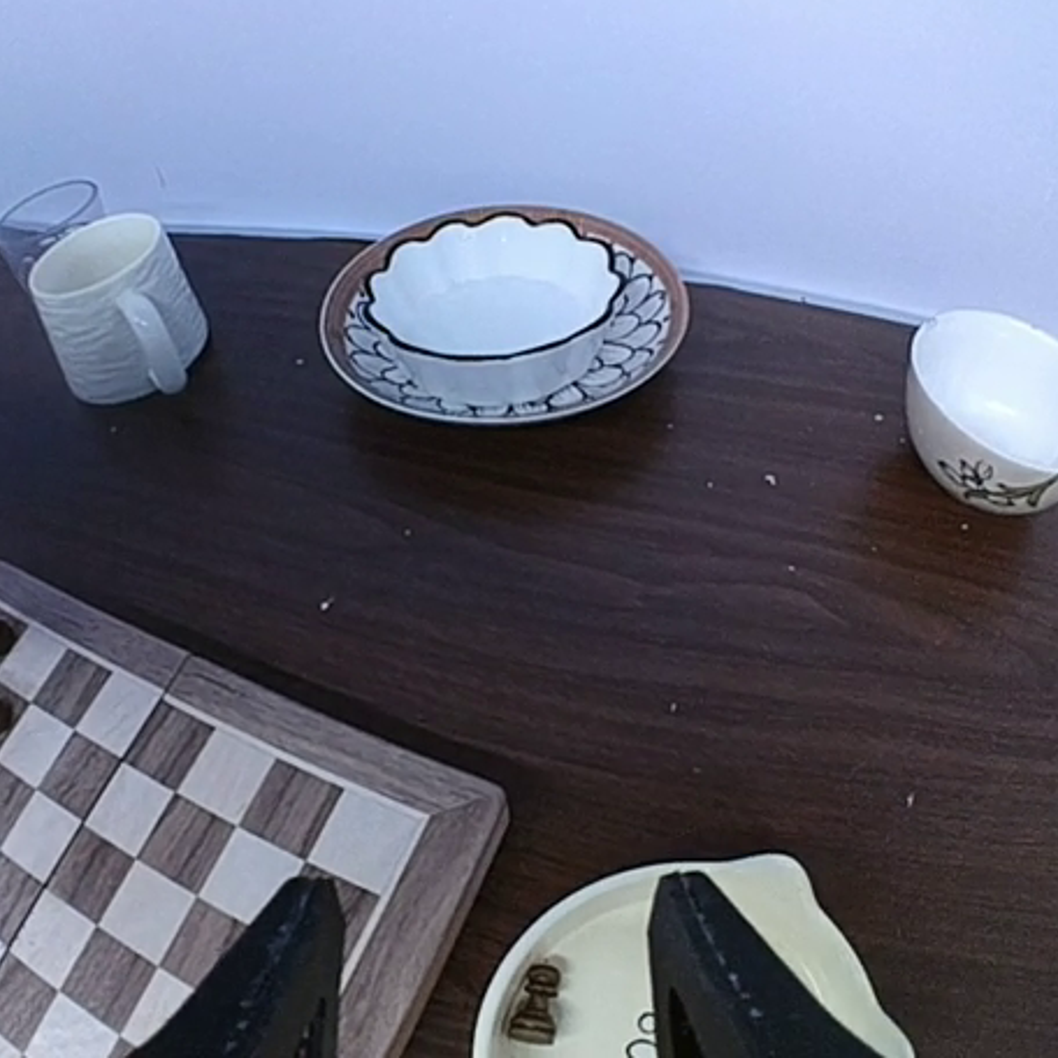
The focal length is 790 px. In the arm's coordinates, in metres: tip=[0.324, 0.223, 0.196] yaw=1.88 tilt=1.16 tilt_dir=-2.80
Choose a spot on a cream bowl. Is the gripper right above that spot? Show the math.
Cream bowl: pixel (1012, 418)
Where the gripper would land: (547, 1018)
Offset right in the image ≈ 0.271 m
Offset up in the image ≈ 0.251 m
Image right, in the arm's axes = (cos(yaw), sin(yaw)) = (cos(1.88), sin(1.88)) = (-0.304, 0.953)
Image up, in the arm's axes = (-sin(yaw), cos(yaw)) = (-0.953, -0.304)
Move = offset right · image right + offset up · image up = 0.271 · (-0.304, 0.953) + 0.251 · (-0.953, -0.304) = (-0.322, 0.182) m
New position = tip + move = (0.324, 0.223) + (-0.322, 0.182) = (0.002, 0.405) m
Length of the move = √((-0.322)² + 0.182²) = 0.370 m
Lined up (within 0.02 m)? 0.370 ≥ 0.02, so no
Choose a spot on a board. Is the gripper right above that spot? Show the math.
Board: pixel (156, 792)
Where the gripper would land: (547, 1018)
Offset right in the image ≈ -0.144 m
Offset up in the image ≈ 0.079 m
Image right, in the arm's axes = (cos(yaw), sin(yaw)) = (cos(1.88), sin(1.88)) = (-0.304, 0.953)
Image up, in the arm's axes = (-sin(yaw), cos(yaw)) = (-0.953, -0.304)
Move = offset right · image right + offset up · image up = -0.144 · (-0.304, 0.953) + 0.079 · (-0.953, -0.304) = (-0.032, -0.161) m
New position = tip + move = (0.324, 0.223) + (-0.032, -0.161) = (0.292, 0.062) m
Length of the move = √((-0.032)² + (-0.161)²) = 0.164 m
Lined up (within 0.02 m)? 0.164 ≥ 0.02, so no
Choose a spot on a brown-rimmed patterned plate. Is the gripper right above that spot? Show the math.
Brown-rimmed patterned plate: pixel (650, 321)
Where the gripper would land: (547, 1018)
Offset right in the image ≈ 0.076 m
Offset up in the image ≈ 0.334 m
Image right, in the arm's axes = (cos(yaw), sin(yaw)) = (cos(1.88), sin(1.88)) = (-0.304, 0.953)
Image up, in the arm's axes = (-sin(yaw), cos(yaw)) = (-0.953, -0.304)
Move = offset right · image right + offset up · image up = 0.076 · (-0.304, 0.953) + 0.334 · (-0.953, -0.304) = (-0.341, -0.029) m
New position = tip + move = (0.324, 0.223) + (-0.341, -0.029) = (-0.017, 0.194) m
Length of the move = √((-0.341)² + (-0.029)²) = 0.342 m
Lined up (within 0.02 m)? 0.342 ≥ 0.02, so no
